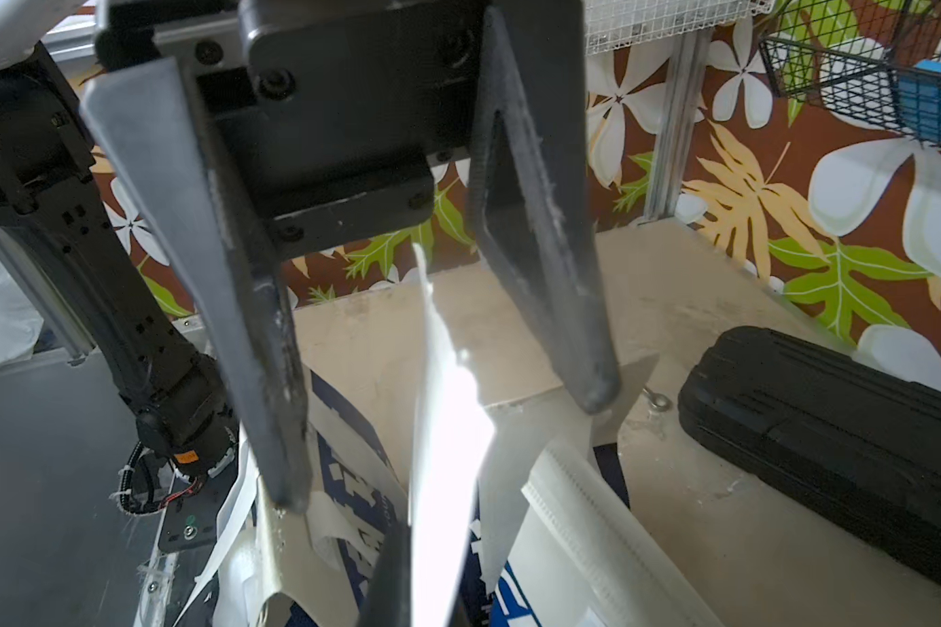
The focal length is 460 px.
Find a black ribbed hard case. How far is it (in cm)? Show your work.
Pixel: (860, 448)
Endpoints: (851, 534), (923, 386)
Apparent span = sqrt((923 - 851)^2 + (534 - 386)^2) = 165 px
True span: about 14.4 cm
Distance = focal length * true span / apparent span = 460 * 14.4 / 165 = 40.1 cm
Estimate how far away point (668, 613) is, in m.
0.151
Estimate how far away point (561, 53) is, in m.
0.095
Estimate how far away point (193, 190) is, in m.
0.083
